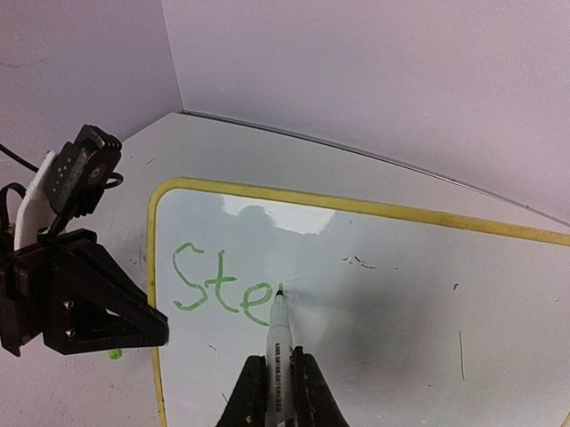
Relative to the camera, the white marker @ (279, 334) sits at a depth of 9.7 centimeters.
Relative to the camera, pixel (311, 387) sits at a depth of 7.2 centimeters.
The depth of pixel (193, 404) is 17.6 centimeters.
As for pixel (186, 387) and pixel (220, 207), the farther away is pixel (186, 387).
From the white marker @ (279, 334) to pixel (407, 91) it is 47.8 centimeters.
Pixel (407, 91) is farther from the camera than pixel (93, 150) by 30.4 centimeters.
